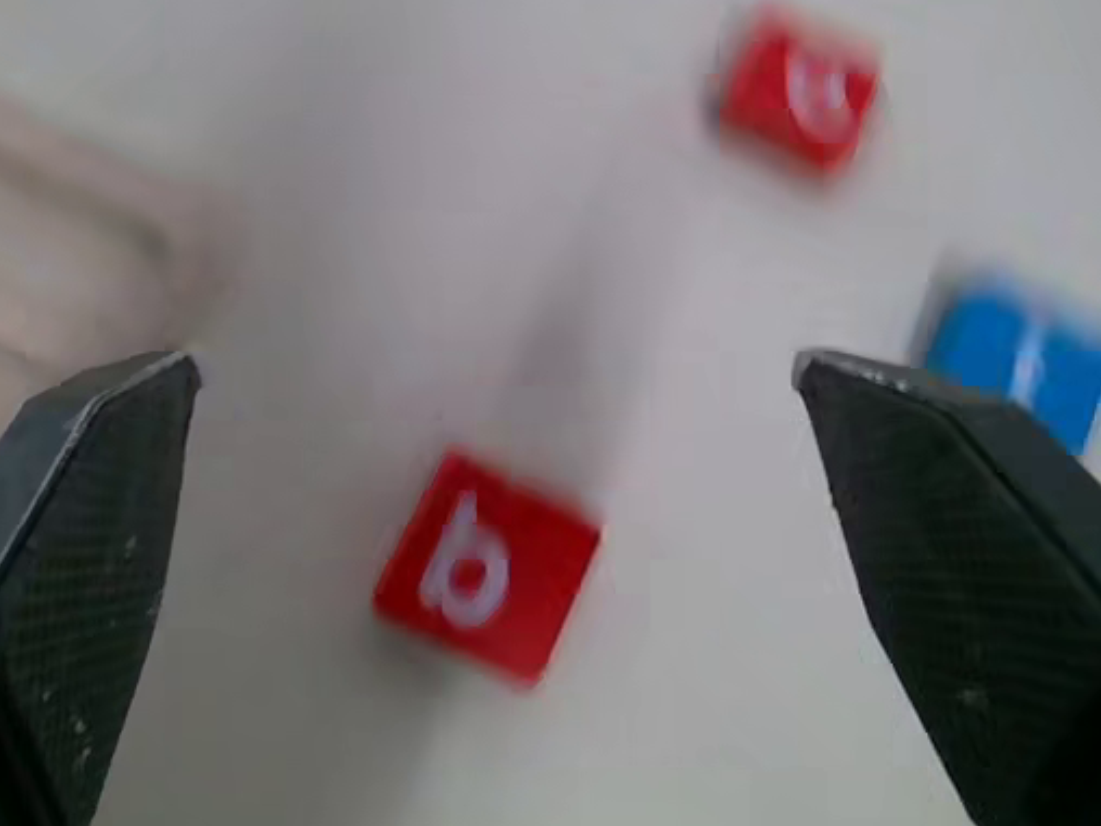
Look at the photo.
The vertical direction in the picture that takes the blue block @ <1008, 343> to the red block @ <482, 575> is down.
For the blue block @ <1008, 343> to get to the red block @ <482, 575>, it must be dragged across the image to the left.
